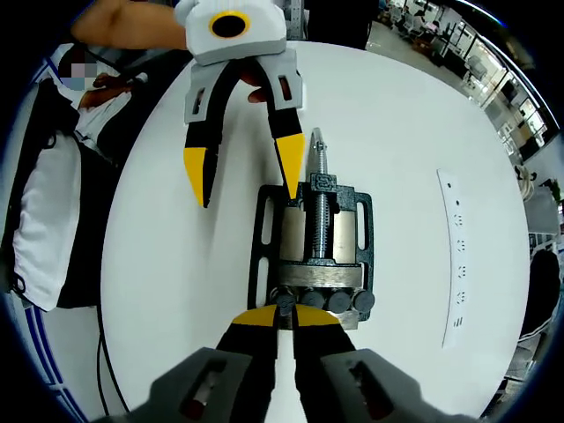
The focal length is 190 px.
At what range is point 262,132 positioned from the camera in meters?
0.250

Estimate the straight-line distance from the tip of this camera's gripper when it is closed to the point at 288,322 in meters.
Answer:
0.032

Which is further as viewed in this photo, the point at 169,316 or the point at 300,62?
the point at 300,62

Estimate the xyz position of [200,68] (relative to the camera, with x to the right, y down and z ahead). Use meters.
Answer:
(-0.075, -0.132, 0.112)

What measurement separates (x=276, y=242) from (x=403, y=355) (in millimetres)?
234

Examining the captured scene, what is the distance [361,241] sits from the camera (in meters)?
0.203

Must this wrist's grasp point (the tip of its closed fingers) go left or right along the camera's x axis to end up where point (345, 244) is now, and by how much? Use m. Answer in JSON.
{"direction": "right", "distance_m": 0.056}

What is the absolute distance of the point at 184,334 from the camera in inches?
6.85

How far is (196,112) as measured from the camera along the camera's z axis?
124 millimetres

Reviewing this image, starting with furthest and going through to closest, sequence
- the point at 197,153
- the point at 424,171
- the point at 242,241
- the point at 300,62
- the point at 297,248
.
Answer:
the point at 300,62 > the point at 424,171 > the point at 242,241 > the point at 297,248 > the point at 197,153

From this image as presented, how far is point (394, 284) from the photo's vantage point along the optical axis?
0.189 metres

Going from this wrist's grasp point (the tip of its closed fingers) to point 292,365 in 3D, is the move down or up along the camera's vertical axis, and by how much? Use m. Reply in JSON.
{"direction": "down", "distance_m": 0.109}

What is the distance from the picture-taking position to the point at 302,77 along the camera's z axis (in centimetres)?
29.4

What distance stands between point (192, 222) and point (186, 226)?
1.0cm

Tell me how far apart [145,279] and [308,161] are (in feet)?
0.908

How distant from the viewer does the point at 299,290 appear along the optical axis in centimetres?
14.9

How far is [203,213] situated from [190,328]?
0.482 ft

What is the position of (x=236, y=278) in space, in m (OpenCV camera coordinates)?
(-0.054, 0.068, 0.196)

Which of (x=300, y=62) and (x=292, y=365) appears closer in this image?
(x=292, y=365)

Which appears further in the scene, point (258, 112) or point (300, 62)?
point (300, 62)

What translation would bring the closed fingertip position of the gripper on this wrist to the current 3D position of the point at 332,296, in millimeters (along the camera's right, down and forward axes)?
(33, 0, 6)

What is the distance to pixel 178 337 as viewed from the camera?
17.2 cm

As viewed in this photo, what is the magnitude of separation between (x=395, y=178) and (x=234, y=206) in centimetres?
22.1

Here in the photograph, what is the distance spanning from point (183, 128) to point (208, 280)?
25.4cm

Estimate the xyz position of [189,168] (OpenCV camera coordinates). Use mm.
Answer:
(-78, -39, 132)

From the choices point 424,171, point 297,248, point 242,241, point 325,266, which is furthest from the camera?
point 424,171

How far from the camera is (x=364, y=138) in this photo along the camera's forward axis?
0.808 feet
